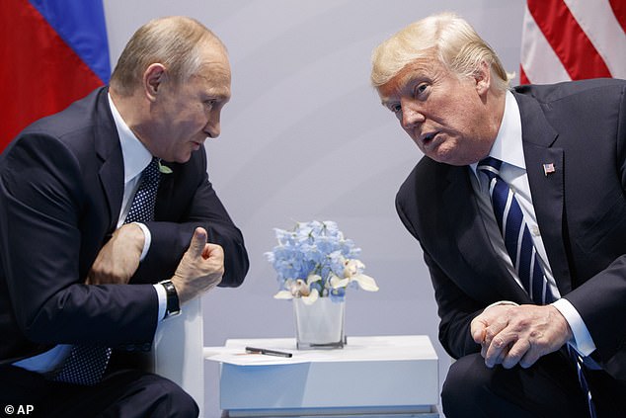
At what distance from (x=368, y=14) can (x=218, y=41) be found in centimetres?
143

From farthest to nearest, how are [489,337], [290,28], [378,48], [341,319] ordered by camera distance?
1. [290,28]
2. [341,319]
3. [378,48]
4. [489,337]

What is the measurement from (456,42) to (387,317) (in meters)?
1.80

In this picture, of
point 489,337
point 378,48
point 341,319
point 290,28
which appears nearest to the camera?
point 489,337

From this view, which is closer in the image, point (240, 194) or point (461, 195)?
point (461, 195)

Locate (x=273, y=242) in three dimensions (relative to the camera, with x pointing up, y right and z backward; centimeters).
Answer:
(-14, -17, -396)

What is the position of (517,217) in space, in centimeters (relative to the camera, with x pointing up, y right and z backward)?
(-2, 52, -240)

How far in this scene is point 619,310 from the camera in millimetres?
2158

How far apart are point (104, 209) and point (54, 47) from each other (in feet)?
5.46

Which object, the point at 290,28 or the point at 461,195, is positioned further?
the point at 290,28

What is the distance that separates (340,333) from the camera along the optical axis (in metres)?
2.96

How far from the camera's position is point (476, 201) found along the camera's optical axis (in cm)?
253

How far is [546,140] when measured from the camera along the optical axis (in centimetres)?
240

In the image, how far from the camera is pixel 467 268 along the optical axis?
2.47 metres

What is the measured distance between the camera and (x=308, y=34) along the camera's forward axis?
393 centimetres

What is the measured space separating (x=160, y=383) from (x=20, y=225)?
531 mm

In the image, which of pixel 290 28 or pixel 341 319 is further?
pixel 290 28

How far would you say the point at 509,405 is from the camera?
229 centimetres

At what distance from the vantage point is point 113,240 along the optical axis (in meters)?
2.46

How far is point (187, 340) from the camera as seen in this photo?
2500 millimetres

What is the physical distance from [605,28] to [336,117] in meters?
1.13

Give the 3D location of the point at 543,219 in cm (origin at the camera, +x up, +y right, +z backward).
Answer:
(-3, 58, -235)

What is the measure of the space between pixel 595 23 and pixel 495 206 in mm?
1575
